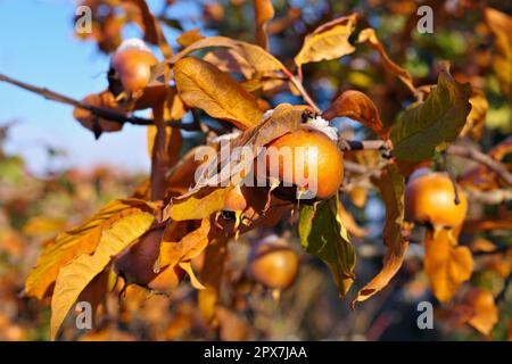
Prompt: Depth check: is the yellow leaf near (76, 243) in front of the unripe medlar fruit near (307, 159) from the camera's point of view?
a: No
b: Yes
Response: a

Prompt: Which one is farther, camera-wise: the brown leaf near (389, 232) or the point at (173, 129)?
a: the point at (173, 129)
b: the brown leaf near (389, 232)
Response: a

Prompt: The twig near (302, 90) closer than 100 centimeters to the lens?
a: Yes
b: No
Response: a

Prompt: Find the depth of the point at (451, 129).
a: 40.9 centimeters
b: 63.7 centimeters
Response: a

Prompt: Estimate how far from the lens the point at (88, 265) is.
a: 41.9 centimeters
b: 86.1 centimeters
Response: a

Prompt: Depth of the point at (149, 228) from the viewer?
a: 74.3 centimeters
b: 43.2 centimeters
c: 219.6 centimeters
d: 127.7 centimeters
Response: b

